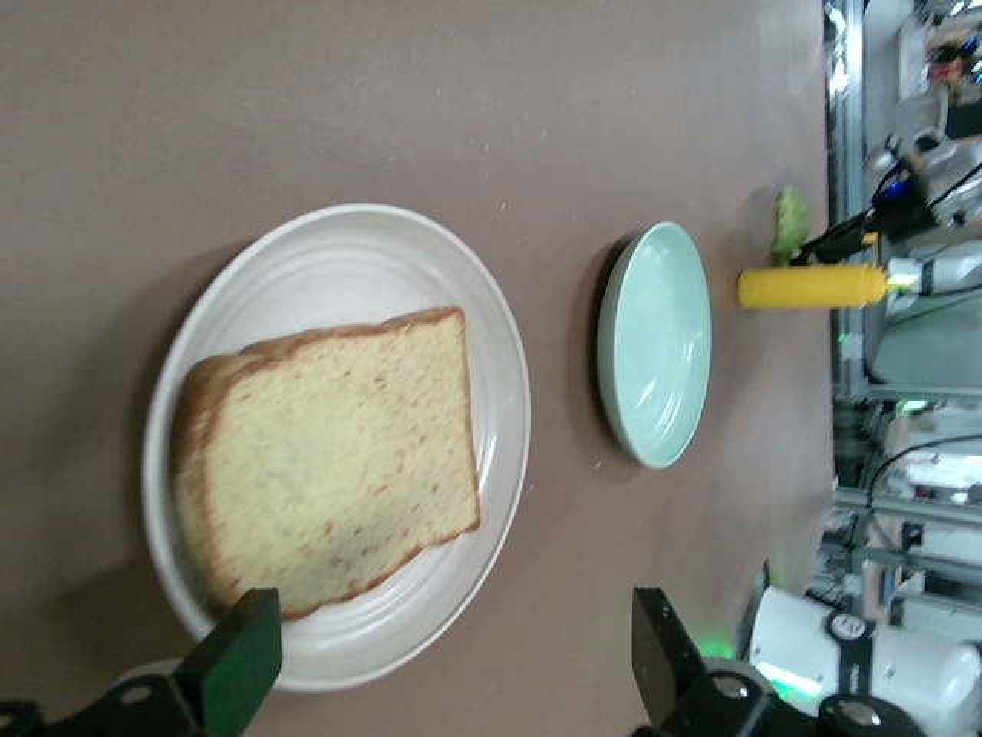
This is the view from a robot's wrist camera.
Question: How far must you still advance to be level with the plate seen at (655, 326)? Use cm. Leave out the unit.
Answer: 35.5

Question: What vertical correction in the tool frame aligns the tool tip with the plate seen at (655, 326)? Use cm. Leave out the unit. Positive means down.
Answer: -7.3

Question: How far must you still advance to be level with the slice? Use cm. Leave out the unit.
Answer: 7.2

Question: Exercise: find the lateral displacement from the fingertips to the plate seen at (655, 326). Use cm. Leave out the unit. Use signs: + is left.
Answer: -14.7

